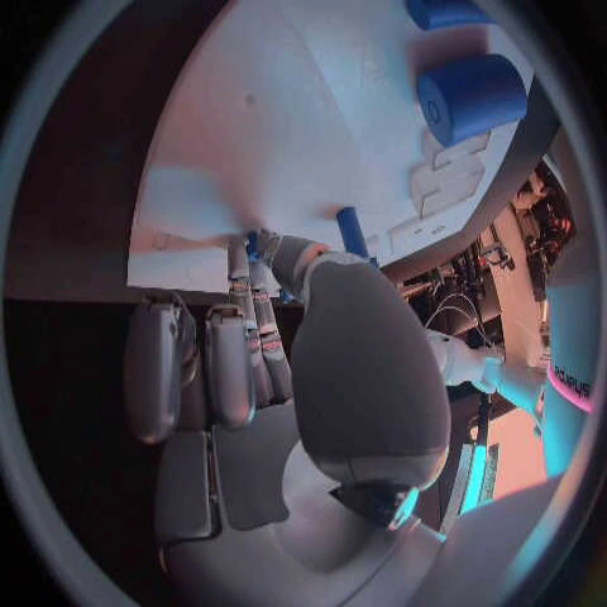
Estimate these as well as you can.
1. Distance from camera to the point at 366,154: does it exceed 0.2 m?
no
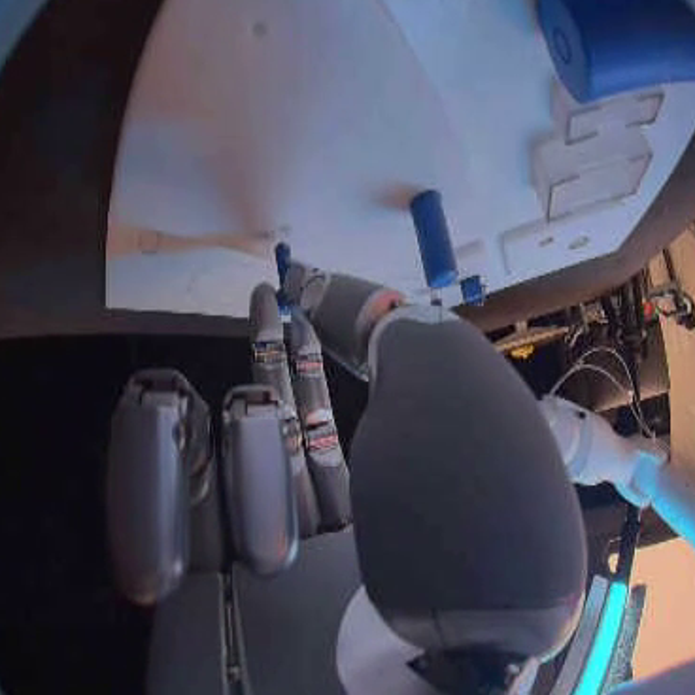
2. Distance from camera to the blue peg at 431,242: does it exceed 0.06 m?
yes
